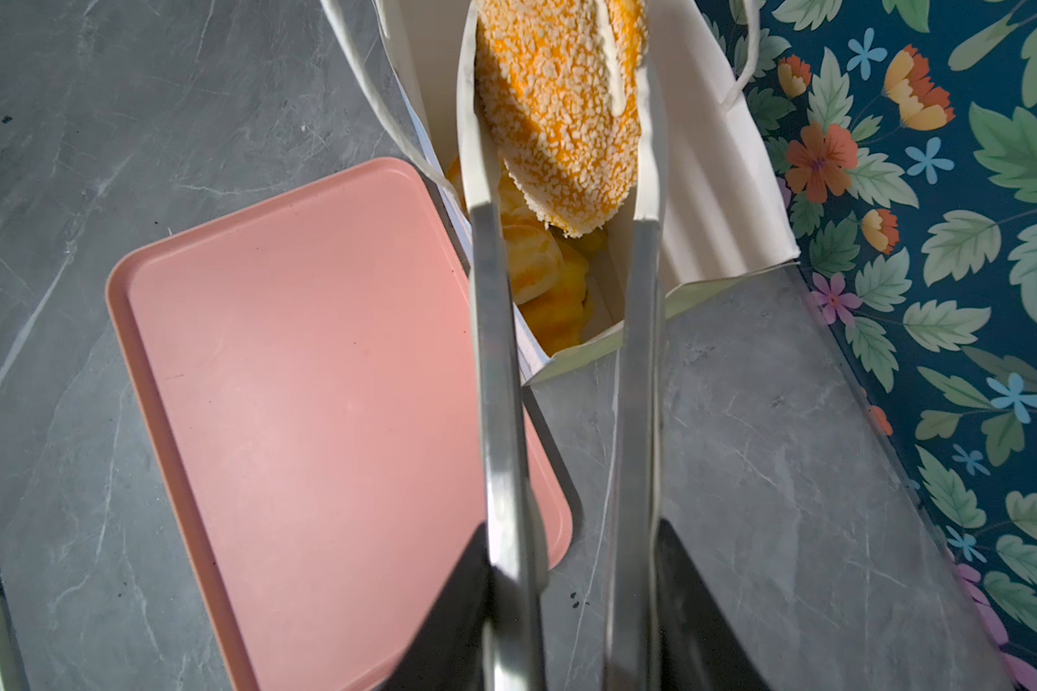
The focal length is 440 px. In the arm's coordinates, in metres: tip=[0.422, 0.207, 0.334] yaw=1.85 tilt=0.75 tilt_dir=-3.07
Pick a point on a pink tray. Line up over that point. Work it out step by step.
Pink tray: at (320, 355)
Going straight down, the gripper lands at: (565, 543)
Gap right in the image ≈ -0.159 m
Gap up in the image ≈ 0.077 m
Image right, in the arm's axes = (cos(yaw), sin(yaw)) = (cos(1.85), sin(1.85)) = (-0.276, 0.961)
Image up, in the arm's axes = (-sin(yaw), cos(yaw)) = (-0.961, -0.276)
Move = gap right × image right + gap up × image up = -0.159 × (-0.276, 0.961) + 0.077 × (-0.961, -0.276) = (-0.030, -0.174) m
Goal = tip + move = (0.422, 0.207) + (-0.030, -0.174) = (0.392, 0.033) m
Distance to move = √((-0.030)² + (-0.174)²) = 0.177 m
Lined up before moving (within 0.02 m)? 0.177 ≥ 0.02, so no
